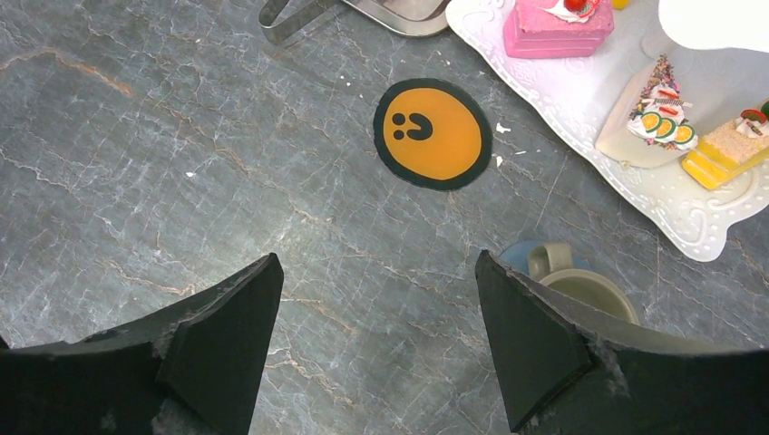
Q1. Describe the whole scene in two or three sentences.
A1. A gripper with two dark fingers reaches over a grey, marble-patterned surface. A round orange coaster with a dark rim and a smiley face lies ahead of it, with a pale cup beside the right finger. At the upper right, a white ornate tray holds colourful pieces of cake, and part of a metal object shows at the top edge.

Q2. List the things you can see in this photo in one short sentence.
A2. There is a round smiley coaster, a cup, a white tray with cake slices, a metal object and two dark gripper fingers.

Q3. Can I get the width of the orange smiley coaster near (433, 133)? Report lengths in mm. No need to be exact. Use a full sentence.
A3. To fit around the orange smiley coaster near (433, 133), the fingers should spread 85 mm.

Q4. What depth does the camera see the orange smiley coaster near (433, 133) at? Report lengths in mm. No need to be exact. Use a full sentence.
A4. The orange smiley coaster near (433, 133) lies at roughly 285 mm from the camera.

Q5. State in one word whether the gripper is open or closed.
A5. Open

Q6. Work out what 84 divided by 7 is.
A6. It is 12.

